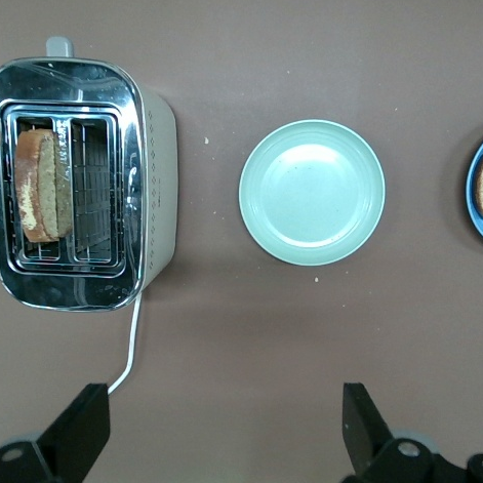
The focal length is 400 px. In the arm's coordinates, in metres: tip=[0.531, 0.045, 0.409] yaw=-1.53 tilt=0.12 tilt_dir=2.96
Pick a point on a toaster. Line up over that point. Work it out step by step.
Toaster: at (158, 164)
Spot straight below the gripper: (252, 227)
Error right in the image ≈ -0.099 m
Error up in the image ≈ 0.090 m
Image right, in the arm's axes = (cos(yaw), sin(yaw)) = (cos(-1.53), sin(-1.53)) = (0.041, -0.999)
Image up, in the arm's axes = (-sin(yaw), cos(yaw)) = (0.999, 0.041)
Move = error right · image right + error up · image up = -0.099 · (0.041, -0.999) + 0.090 · (0.999, 0.041) = (0.086, 0.103) m
Goal = tip + move = (0.531, 0.045) + (0.086, 0.103) = (0.617, 0.148) m
Distance to move = √(0.086² + 0.103²) = 0.134 m
Lined up to begin with (within 0.02 m)? 0.134 ≥ 0.02, so no
